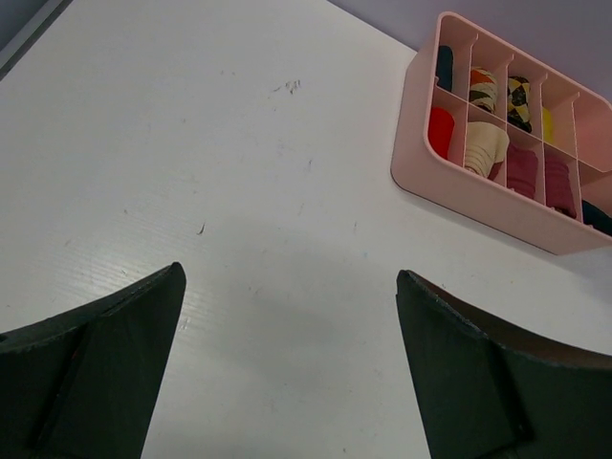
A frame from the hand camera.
The distance from the camera to the red roll located at (440, 132) comes out to 43.8 centimeters.
In camera coordinates, the yellow-and-brown argyle roll located at (519, 96) has a depth of 49.5 centimeters.
Between the spot at pixel (126, 201) and the spot at pixel (443, 225), the one more in the foreground is the spot at pixel (126, 201).
Measured from the camera, the beige-and-orange patterned roll located at (485, 88) is 47.4 centimeters away.
The spot at pixel (291, 86) is at a depth of 45.1 centimeters.
In this image, the depth of the cream roll located at (486, 148) is roughly 43.2 centimeters.
